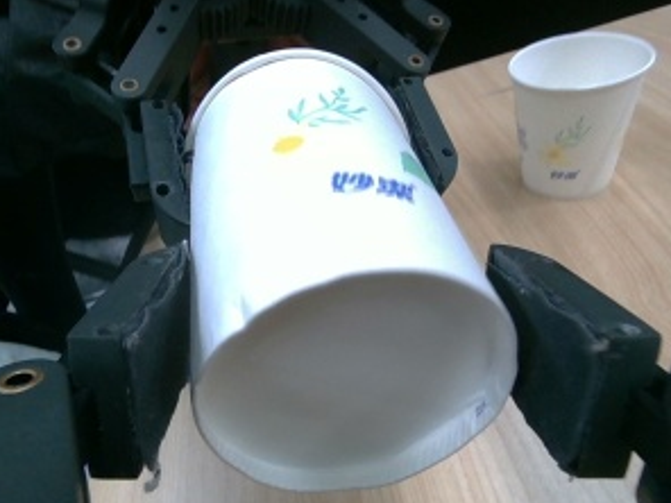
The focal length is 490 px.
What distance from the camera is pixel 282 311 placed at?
0.232 feet

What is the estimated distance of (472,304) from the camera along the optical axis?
77mm

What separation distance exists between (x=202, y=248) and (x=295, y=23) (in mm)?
122

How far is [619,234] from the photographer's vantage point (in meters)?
0.294

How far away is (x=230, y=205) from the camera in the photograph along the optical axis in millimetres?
88

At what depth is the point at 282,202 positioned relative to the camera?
3.23 inches

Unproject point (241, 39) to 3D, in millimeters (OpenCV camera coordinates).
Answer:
(-35, -79, 180)

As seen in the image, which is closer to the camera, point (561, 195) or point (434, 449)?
point (434, 449)

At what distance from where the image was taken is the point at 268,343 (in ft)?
0.242

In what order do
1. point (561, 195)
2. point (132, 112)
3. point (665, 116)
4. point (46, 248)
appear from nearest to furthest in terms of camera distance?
point (132, 112)
point (561, 195)
point (665, 116)
point (46, 248)

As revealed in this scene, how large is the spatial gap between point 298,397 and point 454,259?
34 mm

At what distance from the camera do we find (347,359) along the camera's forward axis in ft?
0.258

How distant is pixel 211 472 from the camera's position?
0.234 m

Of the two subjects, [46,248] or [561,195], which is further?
[46,248]

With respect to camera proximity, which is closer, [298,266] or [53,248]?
[298,266]

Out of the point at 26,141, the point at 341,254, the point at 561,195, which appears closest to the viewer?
the point at 341,254

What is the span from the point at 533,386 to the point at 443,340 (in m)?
0.019

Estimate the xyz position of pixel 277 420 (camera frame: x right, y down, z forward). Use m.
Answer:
(-0.010, 0.029, 0.083)

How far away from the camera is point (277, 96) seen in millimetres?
104

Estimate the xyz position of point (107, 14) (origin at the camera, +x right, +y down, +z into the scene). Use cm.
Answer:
(-7.8, -8.1, 16.3)

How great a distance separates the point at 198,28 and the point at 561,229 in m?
0.238

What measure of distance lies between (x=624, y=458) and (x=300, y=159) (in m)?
0.070
